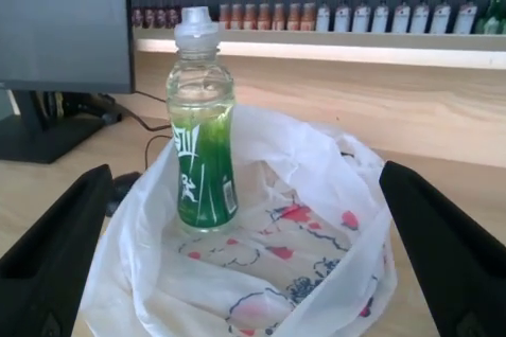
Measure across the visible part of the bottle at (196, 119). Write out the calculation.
Physical size ≈ 5.8 cm
Opposite edges: (171, 122), (231, 117)
Size in the image = √((231 − 171)² + (122 − 117)²) = 60 px
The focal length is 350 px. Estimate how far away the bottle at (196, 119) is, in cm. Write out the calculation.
Depth = focal length × physical size / size in the image = 350 × 5.8 / 60 = 33.8 cm
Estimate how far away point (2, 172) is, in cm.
56.1
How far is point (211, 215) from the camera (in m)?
0.38
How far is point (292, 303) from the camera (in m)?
0.31
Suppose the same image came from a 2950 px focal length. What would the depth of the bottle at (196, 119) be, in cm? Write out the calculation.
Depth = focal length × physical size / size in the image = 2950 × 5.8 / 60 = 285.2 cm
